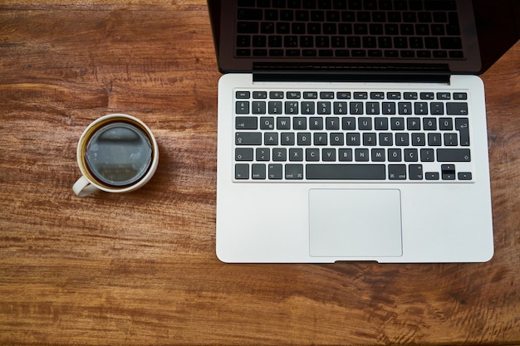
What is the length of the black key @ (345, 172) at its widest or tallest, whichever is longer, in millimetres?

93 millimetres, roughly.

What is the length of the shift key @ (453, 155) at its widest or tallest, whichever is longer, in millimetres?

39 millimetres, roughly.

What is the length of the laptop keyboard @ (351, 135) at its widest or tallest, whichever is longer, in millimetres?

274 millimetres, roughly.

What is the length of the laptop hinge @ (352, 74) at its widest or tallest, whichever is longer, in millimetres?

231 millimetres, roughly.

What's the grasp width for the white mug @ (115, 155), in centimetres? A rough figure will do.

Something like 9 centimetres.

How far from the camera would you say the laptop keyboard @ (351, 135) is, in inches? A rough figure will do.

Roughly 35 inches.

